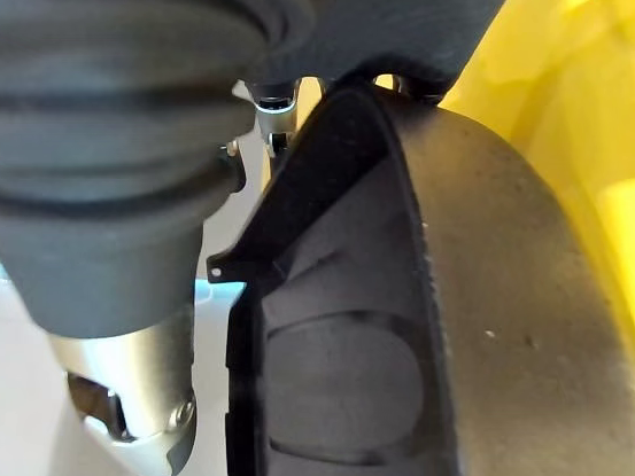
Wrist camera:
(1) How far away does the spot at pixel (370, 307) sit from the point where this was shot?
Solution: 16.1 cm.
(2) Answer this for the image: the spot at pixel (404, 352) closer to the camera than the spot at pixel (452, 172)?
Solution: No.
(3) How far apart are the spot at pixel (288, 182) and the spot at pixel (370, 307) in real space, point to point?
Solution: 6.6 cm.
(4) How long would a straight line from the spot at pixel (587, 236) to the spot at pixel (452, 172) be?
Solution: 5.7 cm.
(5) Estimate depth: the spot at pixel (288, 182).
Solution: 15.4 cm.
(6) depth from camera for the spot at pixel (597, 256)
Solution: 9.5 cm.
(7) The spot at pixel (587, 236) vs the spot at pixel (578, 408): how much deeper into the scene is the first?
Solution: 4.5 cm.
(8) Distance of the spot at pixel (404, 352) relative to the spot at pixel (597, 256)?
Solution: 7.3 cm.
